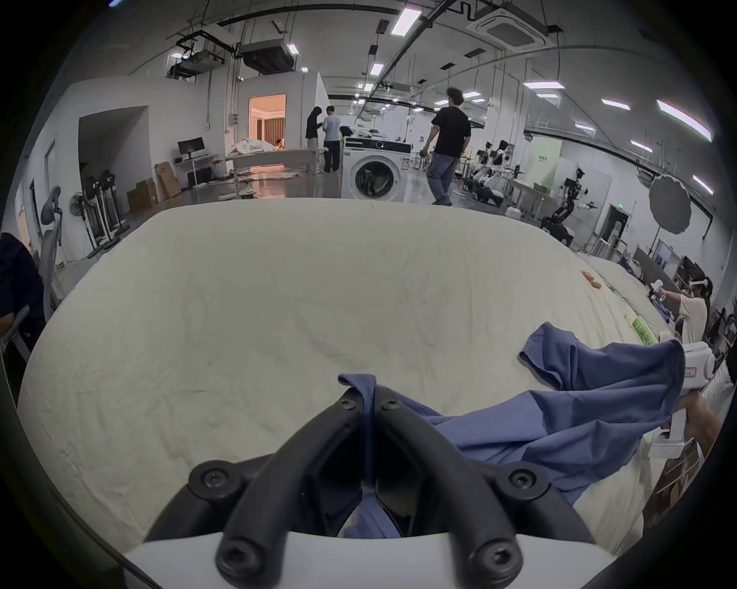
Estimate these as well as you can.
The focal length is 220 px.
Check whether pixel x=305, y=143 lies at a greater depth than pixel x=425, y=367. Write 1 for yes and 0 for no.
=> 1
Any idea how far pixel x=490, y=430 is from pixel x=343, y=208? Measure in cm.
=> About 69.9cm.
Camera-to-pixel x=343, y=208 range? Measure in cm.
=> About 68.2cm.
Along the viewing direction, how far away is pixel x=347, y=167? Measure in cm.
=> About 166.5cm.
Q: distance between pixel x=418, y=370 and pixel x=425, y=367? Measure in cm.
=> About 1.2cm.
Which one's nearer, pixel x=258, y=361 or pixel x=490, y=430?
=> Pixel x=490, y=430.
How far back from the lens is pixel x=418, y=370? Measure in cm.
=> About 24.3cm.
